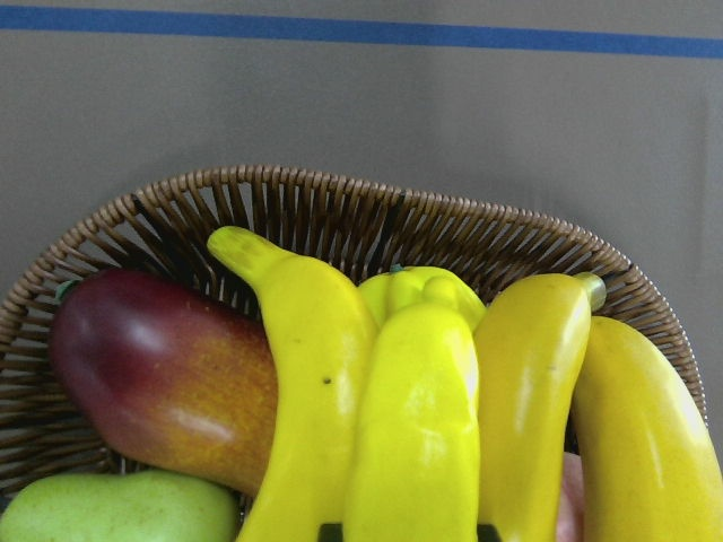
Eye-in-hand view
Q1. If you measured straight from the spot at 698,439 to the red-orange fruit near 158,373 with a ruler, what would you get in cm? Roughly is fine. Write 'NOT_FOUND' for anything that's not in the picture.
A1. The distance from the spot at 698,439 to the red-orange fruit near 158,373 is 17 cm.

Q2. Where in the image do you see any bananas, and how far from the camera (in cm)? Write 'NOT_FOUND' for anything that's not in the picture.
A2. 418,418, 13 cm

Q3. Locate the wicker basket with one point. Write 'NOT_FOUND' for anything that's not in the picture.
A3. 339,216

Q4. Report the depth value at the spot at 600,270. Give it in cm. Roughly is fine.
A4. The z-distance from the camera to the spot at 600,270 is 23 cm.

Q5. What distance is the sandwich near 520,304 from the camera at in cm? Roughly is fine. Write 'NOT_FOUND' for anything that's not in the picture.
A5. NOT_FOUND

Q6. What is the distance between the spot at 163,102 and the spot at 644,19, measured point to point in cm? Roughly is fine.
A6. The actual distance between the spot at 163,102 and the spot at 644,19 is close to 24 cm.

